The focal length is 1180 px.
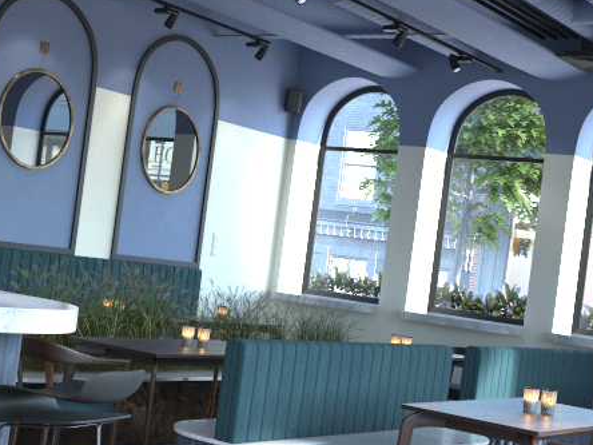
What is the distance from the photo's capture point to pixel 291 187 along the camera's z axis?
1310cm

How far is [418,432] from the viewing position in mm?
6980

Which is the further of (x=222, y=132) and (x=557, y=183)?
(x=222, y=132)

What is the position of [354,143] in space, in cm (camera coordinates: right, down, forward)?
(65, -88, 1325)

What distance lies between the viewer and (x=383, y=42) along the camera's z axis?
12581mm

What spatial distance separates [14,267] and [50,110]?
4.60 ft

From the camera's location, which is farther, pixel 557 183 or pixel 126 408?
pixel 557 183

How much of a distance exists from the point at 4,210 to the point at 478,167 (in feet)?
16.5

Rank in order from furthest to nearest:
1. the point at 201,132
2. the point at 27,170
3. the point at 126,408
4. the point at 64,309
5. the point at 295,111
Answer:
the point at 295,111 > the point at 201,132 > the point at 27,170 > the point at 126,408 > the point at 64,309

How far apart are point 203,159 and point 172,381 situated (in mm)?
4310

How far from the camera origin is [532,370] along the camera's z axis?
850 centimetres

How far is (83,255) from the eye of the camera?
10.7 m

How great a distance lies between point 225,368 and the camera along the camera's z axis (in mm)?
5716

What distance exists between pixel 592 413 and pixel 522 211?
586 centimetres

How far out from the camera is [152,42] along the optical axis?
36.8 feet

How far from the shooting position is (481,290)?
40.1ft

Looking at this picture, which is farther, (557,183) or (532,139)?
(532,139)

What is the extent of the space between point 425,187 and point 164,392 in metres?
5.05

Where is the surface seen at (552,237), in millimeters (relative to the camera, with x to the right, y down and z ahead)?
(2424, 141, 11312)

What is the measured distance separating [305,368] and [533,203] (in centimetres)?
640

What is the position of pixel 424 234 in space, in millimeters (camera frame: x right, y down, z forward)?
(1319, 125, 12312)

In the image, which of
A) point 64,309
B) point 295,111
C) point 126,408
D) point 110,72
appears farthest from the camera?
point 295,111

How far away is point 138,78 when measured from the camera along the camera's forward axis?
11039mm
